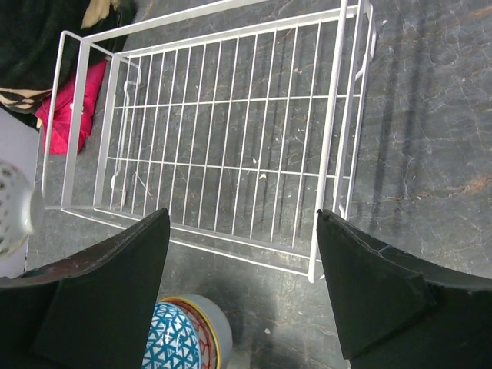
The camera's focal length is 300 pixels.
(1) How far must I translate sideways so my jaws align with the bowl at (x=173, y=346) in centimetres?
Solution: left: 7.5
